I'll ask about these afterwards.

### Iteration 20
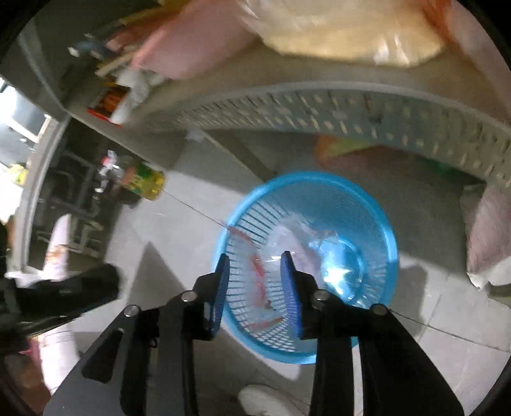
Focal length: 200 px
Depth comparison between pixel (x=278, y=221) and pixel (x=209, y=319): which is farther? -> My answer is pixel (x=278, y=221).
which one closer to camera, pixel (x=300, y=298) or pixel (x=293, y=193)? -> Pixel (x=300, y=298) is closest.
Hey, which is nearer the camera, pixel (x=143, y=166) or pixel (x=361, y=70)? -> Pixel (x=361, y=70) is nearer the lens.

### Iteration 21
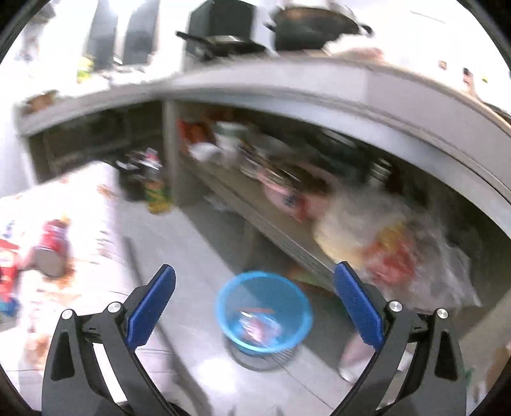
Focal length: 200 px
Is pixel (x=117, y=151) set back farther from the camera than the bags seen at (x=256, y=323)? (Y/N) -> Y.
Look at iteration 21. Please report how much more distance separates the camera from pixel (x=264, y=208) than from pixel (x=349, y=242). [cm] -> Pixel (x=264, y=208) is 21.0 cm farther back.
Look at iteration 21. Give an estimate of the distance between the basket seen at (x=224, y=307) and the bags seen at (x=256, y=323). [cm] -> About 17.1 cm apart.
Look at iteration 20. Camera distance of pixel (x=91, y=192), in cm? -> The depth is 102.7 cm.
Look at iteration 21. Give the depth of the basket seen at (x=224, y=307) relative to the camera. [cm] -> Approximately 47.7 cm.
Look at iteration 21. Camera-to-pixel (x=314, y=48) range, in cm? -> That's 38.8 cm.
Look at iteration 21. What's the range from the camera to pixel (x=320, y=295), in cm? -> 75.0 cm, roughly.
